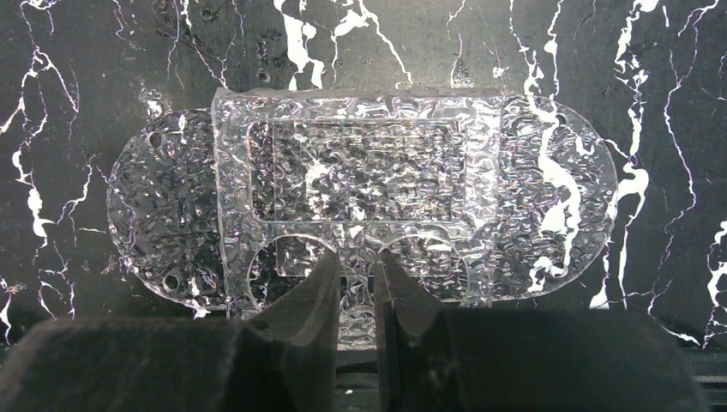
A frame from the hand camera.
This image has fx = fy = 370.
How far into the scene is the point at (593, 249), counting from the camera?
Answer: Roughly 21.7 cm from the viewpoint.
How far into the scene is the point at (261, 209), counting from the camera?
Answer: Roughly 18.2 cm from the viewpoint.
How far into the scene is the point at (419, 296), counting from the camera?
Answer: Roughly 9.5 cm from the viewpoint.
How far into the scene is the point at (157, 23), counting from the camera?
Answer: Roughly 20.8 cm from the viewpoint.
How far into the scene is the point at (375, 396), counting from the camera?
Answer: Roughly 23.5 cm from the viewpoint.
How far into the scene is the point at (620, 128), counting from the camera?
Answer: Roughly 21.0 cm from the viewpoint.
